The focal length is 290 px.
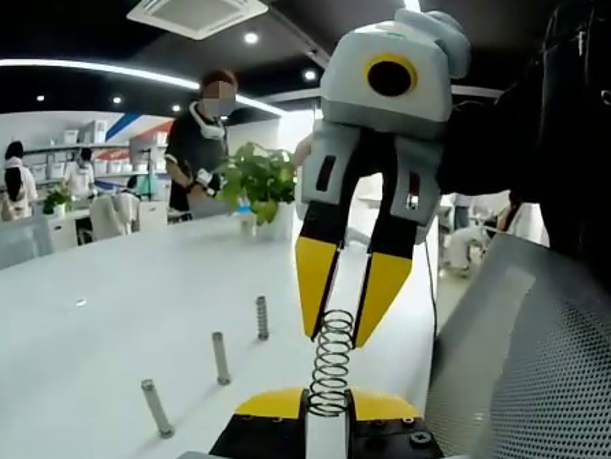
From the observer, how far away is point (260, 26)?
9.309ft

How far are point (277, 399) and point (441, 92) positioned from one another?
0.164 meters

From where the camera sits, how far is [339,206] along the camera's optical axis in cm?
15.1

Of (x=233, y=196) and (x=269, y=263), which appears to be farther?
(x=233, y=196)

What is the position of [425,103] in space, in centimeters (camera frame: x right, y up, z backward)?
(6.4, 7.1, -13.9)

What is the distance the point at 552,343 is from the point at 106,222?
3039 millimetres

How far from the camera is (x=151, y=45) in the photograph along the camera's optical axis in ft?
9.125

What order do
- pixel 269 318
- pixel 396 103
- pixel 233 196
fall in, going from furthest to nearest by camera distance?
pixel 233 196
pixel 269 318
pixel 396 103

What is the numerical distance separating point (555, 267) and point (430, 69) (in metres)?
0.202

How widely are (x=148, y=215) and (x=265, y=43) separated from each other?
2.588 meters

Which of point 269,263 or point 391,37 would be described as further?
point 269,263

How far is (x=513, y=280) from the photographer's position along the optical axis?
0.238 meters

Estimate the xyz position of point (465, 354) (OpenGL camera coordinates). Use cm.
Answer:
(16.7, -13.0, -25.3)

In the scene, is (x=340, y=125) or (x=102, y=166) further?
(x=102, y=166)

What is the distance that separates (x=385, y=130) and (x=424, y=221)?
0.063m

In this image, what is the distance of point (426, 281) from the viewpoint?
0.582 metres

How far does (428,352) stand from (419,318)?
100 mm

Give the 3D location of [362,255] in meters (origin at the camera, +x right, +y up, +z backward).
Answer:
(0.158, -0.072, -0.796)

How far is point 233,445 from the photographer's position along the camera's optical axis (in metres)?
0.061

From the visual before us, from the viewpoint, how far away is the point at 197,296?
0.496 metres

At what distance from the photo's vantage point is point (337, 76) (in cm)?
14.1

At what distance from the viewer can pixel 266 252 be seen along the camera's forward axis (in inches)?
32.55

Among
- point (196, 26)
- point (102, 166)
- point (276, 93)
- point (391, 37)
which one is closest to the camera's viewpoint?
point (391, 37)
